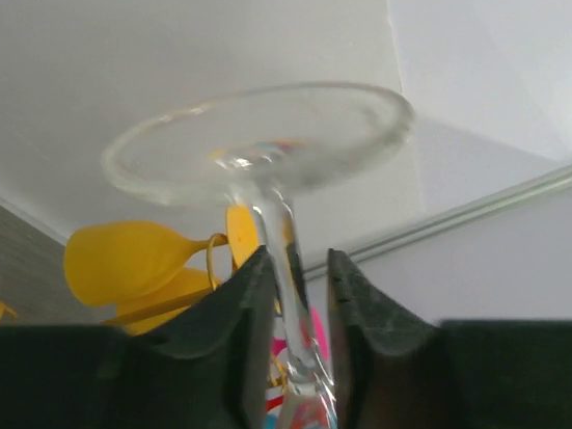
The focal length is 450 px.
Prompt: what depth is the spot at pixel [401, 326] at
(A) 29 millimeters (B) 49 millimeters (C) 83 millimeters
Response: C

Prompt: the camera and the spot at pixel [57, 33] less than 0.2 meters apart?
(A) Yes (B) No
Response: B

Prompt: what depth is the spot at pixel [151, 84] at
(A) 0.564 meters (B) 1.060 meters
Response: A

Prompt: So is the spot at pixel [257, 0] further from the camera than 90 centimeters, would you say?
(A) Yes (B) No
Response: B

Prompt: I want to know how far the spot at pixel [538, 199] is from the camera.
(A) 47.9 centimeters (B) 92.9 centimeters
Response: B

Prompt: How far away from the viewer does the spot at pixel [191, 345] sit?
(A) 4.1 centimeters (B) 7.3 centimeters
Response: B

